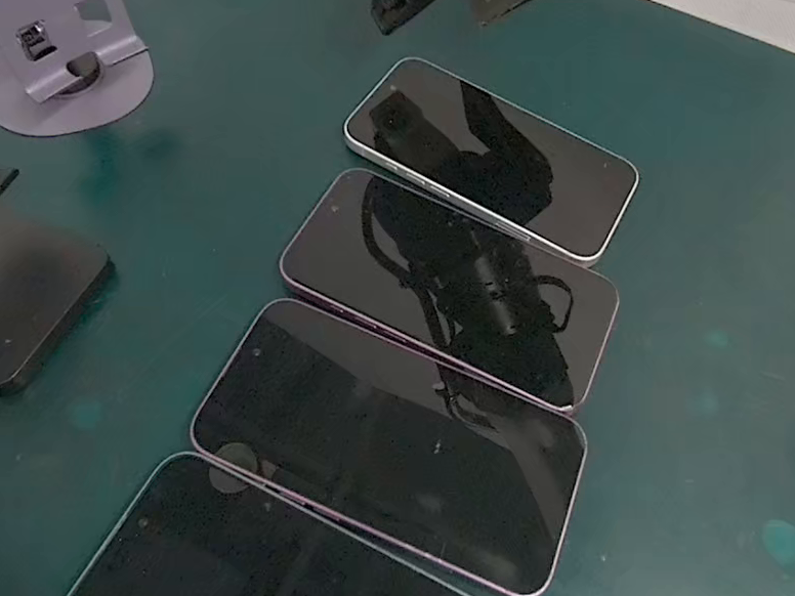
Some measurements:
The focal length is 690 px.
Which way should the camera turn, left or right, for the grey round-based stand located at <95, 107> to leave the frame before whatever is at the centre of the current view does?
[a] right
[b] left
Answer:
[a]
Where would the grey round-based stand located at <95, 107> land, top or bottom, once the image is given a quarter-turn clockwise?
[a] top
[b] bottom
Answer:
[a]
